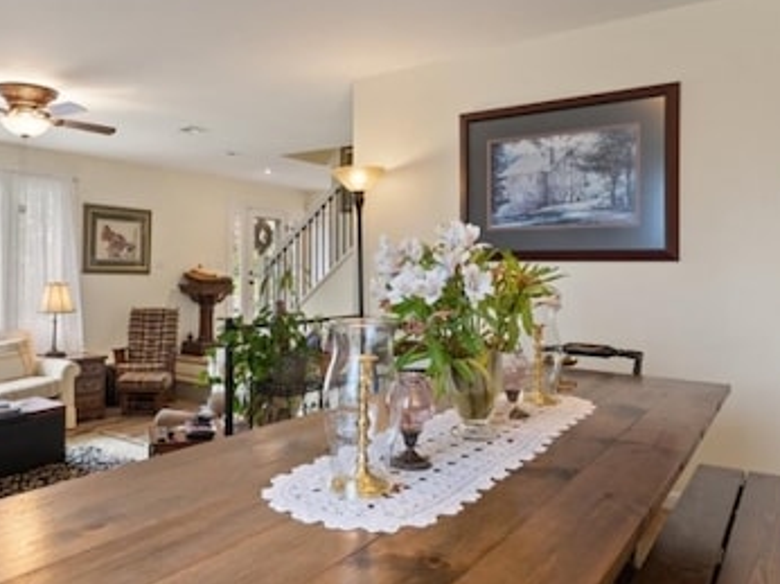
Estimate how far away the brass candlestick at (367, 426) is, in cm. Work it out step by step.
Opposite edges: (374, 355), (361, 498)
Actual size ≈ 26.9 cm
Size in the image = √((374 - 361)² + (498 - 355)²) = 144 px
Focal length ≈ 630 px
Depth = focal length · actual size / size in the image = 630 · 26.9 / 144 = 117.7 cm
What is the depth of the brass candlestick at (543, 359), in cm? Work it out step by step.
Opposite edges: (545, 324), (541, 406)
Actual size ≈ 26.1 cm
Size in the image = √((545 - 541)² + (406 - 324)²) = 82 px
Depth = focal length · actual size / size in the image = 630 · 26.1 / 82 = 200.5 cm
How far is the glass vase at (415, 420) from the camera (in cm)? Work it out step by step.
Opposite edges: (416, 368), (411, 471)
Actual size ≈ 21.4 cm
Size in the image = √((416 - 411)² + (471 - 368)²) = 103 px
Depth = focal length · actual size / size in the image = 630 · 21.4 / 103 = 130.9 cm
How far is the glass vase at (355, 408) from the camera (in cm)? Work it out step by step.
Opposite edges: (358, 317), (358, 499)
Actual size ≈ 34.8 cm
Size in the image = 499 - 317 = 182 px
Depth = focal length · actual size / size in the image = 630 · 34.8 / 182 = 120.5 cm
